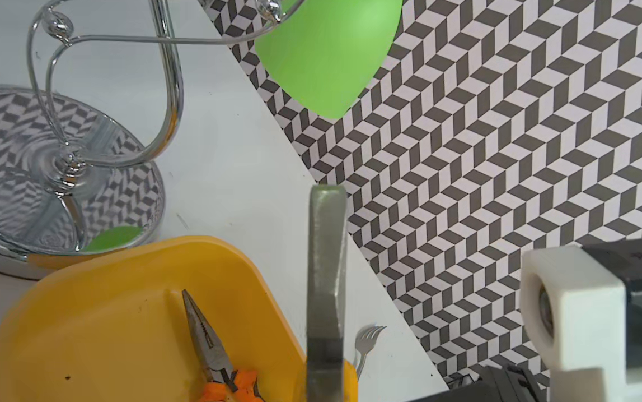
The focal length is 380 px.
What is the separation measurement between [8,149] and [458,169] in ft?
1.574

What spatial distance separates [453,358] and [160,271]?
501 mm

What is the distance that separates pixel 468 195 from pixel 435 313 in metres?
0.197

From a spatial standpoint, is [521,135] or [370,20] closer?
[370,20]

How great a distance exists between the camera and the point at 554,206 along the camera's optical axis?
0.478 meters

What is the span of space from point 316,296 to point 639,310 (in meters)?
0.091

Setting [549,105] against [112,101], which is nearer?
[112,101]

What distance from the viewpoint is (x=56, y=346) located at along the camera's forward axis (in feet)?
0.892

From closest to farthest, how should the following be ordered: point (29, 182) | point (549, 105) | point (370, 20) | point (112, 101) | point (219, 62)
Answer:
point (370, 20)
point (29, 182)
point (112, 101)
point (549, 105)
point (219, 62)

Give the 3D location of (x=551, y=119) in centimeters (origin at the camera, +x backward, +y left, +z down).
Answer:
(-45.3, -30.1, -10.0)

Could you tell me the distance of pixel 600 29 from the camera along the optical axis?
402 mm

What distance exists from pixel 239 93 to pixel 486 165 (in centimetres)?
36.3

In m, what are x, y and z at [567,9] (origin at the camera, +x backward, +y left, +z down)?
(-0.413, -0.297, -0.215)

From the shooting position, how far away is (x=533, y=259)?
0.123 metres

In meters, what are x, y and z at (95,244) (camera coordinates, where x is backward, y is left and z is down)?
(-0.300, 0.160, 0.030)

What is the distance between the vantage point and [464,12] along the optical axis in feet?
1.542

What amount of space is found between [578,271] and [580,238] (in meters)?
0.458

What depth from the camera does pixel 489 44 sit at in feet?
1.527

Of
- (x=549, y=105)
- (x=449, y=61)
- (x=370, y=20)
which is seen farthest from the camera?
(x=449, y=61)

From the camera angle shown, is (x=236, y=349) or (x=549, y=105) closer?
(x=236, y=349)

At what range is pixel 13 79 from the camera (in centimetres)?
34.8

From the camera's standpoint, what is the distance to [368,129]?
0.582 metres

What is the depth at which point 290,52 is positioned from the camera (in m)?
0.255
